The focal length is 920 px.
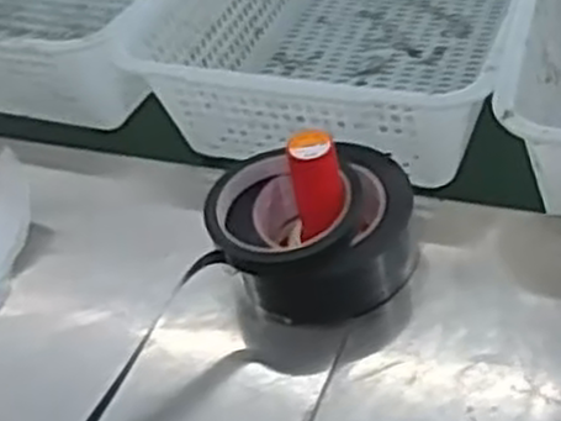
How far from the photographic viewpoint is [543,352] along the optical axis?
0.553m

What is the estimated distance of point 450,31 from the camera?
880mm

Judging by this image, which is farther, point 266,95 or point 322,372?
point 266,95

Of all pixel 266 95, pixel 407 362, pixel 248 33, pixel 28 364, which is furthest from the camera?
pixel 248 33

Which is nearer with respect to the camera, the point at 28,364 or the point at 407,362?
the point at 407,362

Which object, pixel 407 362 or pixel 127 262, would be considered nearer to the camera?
pixel 407 362

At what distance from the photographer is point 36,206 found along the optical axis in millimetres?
729

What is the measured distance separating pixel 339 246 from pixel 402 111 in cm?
11.5

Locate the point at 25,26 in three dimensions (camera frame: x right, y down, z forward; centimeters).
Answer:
(-26.7, -19.6, 101.3)

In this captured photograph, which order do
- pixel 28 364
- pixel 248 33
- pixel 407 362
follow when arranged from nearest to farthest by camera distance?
pixel 407 362
pixel 28 364
pixel 248 33

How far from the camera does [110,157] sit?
77.3 cm

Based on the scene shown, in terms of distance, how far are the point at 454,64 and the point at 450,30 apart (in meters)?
0.068

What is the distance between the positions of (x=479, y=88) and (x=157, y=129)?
34.2 cm

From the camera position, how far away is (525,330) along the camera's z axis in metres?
0.570

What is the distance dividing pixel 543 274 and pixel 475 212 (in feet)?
0.239

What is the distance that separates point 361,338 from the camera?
0.588m

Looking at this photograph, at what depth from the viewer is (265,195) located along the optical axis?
0.641m

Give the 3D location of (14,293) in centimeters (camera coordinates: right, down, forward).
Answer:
(-18.1, 5.6, 67.6)

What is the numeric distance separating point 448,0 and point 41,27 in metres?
0.427

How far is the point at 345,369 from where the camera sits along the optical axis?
56.7 cm

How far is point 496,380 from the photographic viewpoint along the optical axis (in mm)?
542

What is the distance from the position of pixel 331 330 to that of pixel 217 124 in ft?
0.724

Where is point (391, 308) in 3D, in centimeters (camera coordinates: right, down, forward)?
(7.4, 6.4, 61.2)
